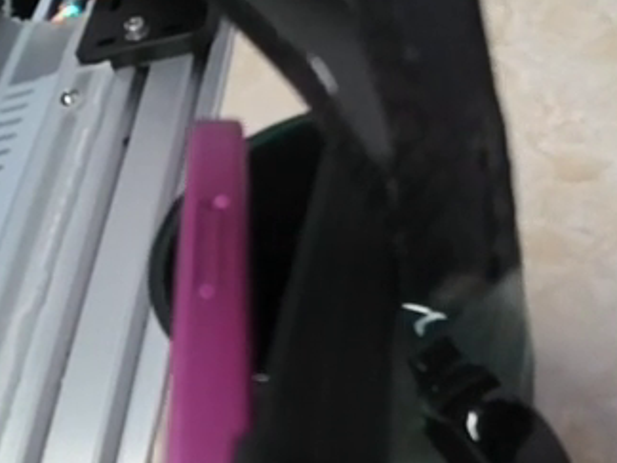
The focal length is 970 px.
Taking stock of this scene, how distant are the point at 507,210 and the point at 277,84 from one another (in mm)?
332

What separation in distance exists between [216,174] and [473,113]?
0.04 metres

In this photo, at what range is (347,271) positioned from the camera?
0.328 feet

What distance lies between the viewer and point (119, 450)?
309mm

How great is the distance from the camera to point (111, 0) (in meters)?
0.49

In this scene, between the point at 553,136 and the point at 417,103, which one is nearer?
the point at 417,103

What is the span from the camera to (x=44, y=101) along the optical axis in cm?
45.8

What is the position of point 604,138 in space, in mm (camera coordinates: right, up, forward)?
(105, 34, 341)

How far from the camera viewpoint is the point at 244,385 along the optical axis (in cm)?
7.8

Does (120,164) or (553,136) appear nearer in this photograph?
(553,136)

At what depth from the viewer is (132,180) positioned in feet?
1.31

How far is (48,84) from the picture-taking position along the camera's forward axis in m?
0.47

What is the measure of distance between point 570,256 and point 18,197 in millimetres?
235

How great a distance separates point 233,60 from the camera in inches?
17.33

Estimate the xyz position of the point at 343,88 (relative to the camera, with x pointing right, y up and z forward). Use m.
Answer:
(0.004, 0.016, 0.109)

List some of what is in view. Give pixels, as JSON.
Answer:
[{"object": "dark green glass mug", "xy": [475, 387]}]

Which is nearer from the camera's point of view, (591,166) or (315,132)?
(315,132)

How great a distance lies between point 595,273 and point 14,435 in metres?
0.20
